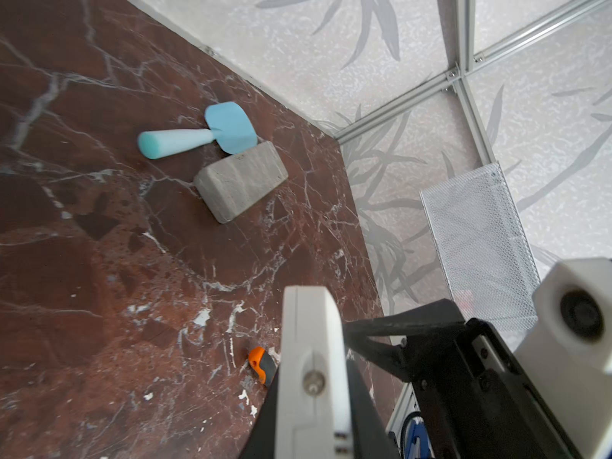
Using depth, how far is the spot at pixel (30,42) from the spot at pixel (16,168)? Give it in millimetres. Looks like 115 mm.
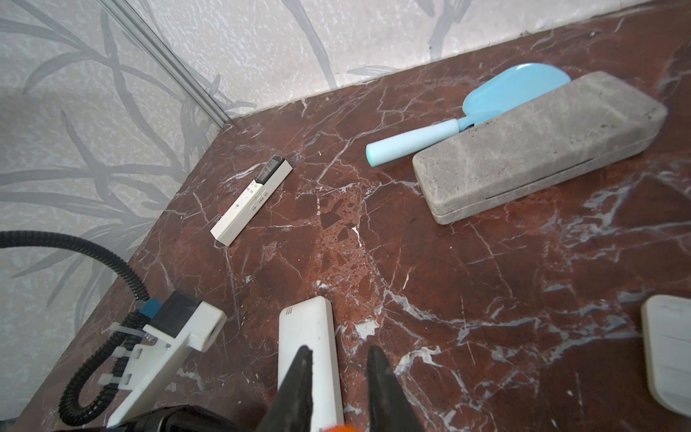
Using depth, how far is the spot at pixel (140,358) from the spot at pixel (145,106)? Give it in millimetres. Looks like 615 mm.
